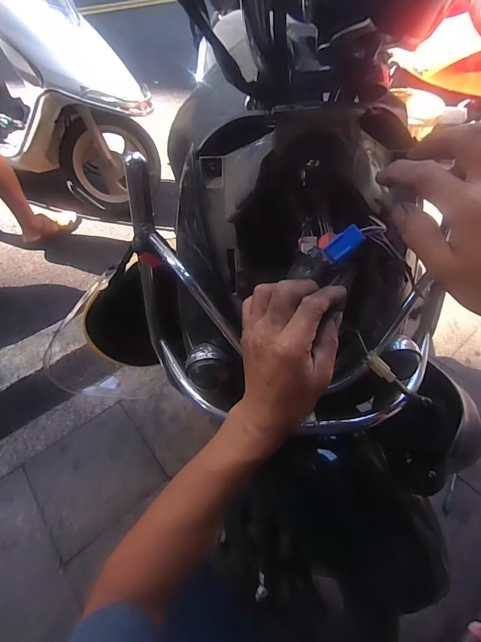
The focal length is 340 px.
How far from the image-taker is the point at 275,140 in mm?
297

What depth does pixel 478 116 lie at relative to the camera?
4.997 feet

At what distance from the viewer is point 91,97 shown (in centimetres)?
122.8

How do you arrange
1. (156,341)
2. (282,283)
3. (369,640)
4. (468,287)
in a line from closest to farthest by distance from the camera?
(468,287) → (282,283) → (156,341) → (369,640)

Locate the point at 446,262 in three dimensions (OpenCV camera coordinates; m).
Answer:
(0.145, -0.041, 0.238)

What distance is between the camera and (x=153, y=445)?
97.7 cm

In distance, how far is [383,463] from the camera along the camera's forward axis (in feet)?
1.496

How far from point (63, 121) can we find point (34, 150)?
17.9cm

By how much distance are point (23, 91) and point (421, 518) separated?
2.407 meters

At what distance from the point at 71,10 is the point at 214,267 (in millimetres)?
1550

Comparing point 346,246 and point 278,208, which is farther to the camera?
point 278,208

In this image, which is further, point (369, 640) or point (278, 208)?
point (369, 640)

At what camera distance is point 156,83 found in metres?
1.402

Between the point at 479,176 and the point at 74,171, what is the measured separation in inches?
65.69

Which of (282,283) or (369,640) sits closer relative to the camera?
(282,283)

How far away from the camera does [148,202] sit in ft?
1.236

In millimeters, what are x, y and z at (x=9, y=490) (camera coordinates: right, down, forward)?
(-588, 431, 861)

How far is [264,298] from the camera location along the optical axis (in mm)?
295

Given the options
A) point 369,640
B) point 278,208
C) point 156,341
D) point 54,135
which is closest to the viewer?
point 278,208

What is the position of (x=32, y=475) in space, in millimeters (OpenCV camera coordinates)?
(-543, 405, 884)

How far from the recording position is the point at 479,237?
217 mm

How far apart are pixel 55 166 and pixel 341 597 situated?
5.768 feet

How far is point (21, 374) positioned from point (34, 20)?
1235mm
